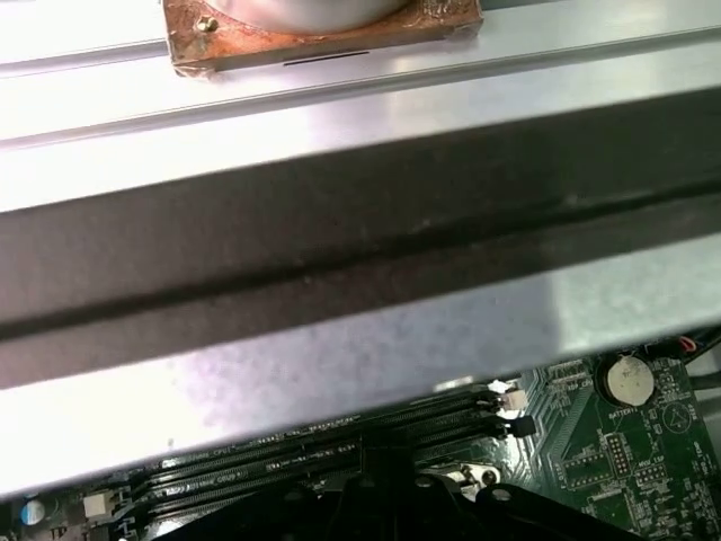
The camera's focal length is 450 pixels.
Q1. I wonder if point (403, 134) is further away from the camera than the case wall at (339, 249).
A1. Yes

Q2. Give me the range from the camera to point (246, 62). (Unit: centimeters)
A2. 21.7 cm

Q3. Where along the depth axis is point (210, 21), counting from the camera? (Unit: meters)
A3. 0.213 m

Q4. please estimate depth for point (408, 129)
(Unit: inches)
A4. 8.7 in

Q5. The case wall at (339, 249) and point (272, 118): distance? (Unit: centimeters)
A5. 20.3 cm

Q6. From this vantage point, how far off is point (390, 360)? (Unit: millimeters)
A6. 31 mm

